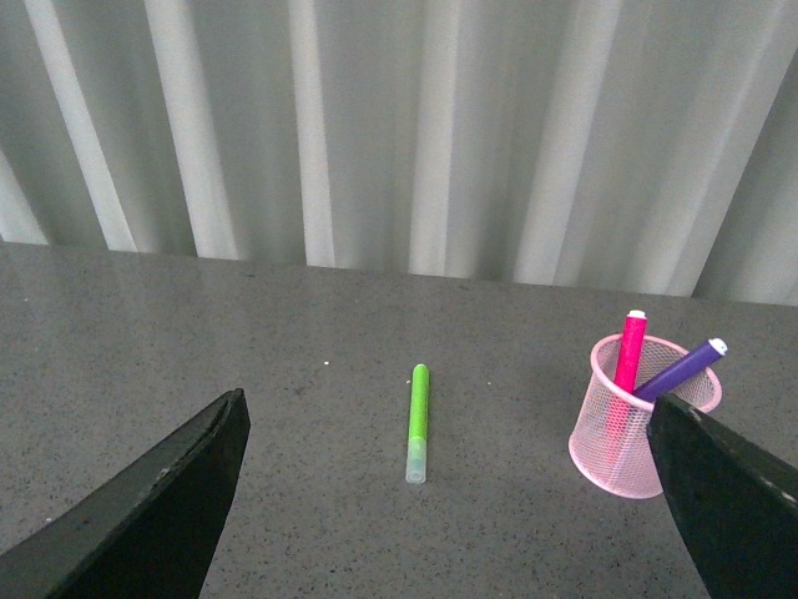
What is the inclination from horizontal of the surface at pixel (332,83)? Approx. 88°.
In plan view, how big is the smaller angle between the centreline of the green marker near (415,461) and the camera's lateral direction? Approx. 87°.
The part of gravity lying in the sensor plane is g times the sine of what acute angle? Approx. 59°.
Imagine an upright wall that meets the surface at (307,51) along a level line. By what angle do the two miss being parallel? Approx. 6°.
